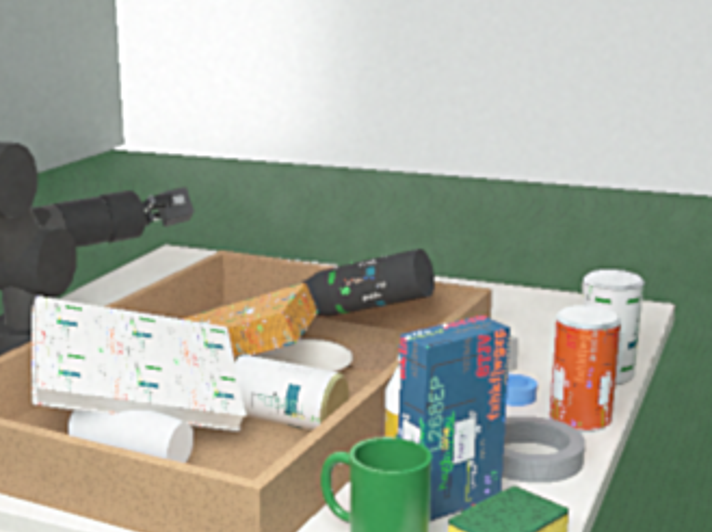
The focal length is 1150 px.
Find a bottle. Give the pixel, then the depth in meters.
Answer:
(373, 284), 1.387 meters

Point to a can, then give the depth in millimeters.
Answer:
[585, 368], 1204 millimeters

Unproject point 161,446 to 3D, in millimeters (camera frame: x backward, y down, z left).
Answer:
(-1080, 173, 186)

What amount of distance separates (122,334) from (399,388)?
32.2 centimetres

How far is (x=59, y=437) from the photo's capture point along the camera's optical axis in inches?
40.24

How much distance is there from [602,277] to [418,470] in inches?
19.63

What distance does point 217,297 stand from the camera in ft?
5.26

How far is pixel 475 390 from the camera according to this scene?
40.49 inches

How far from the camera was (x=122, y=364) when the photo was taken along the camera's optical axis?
1137 mm

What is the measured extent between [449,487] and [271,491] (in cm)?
17.7

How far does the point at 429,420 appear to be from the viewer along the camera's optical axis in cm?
100.6

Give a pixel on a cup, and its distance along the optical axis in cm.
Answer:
(135,431), 109.0 cm

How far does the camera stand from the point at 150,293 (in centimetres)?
144.5

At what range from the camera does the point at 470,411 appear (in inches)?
40.63

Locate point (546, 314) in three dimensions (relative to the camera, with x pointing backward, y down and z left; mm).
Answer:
(-1593, 68, -259)

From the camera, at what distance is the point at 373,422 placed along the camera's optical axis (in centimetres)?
114.8
